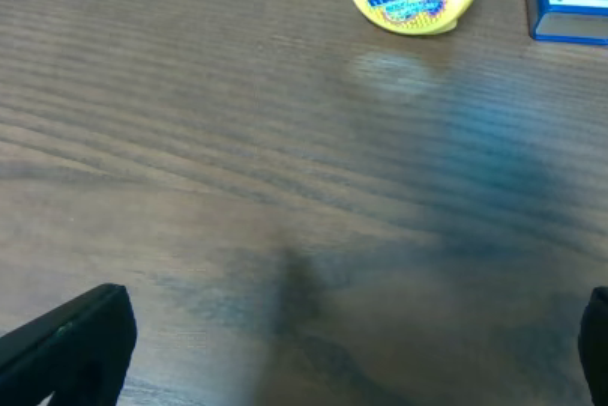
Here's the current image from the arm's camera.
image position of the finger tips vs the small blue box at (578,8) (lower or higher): lower
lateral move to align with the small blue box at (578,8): 9.8 centimeters to the right
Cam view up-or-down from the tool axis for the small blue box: up
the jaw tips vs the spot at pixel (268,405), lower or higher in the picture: higher
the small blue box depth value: 21.0 centimeters
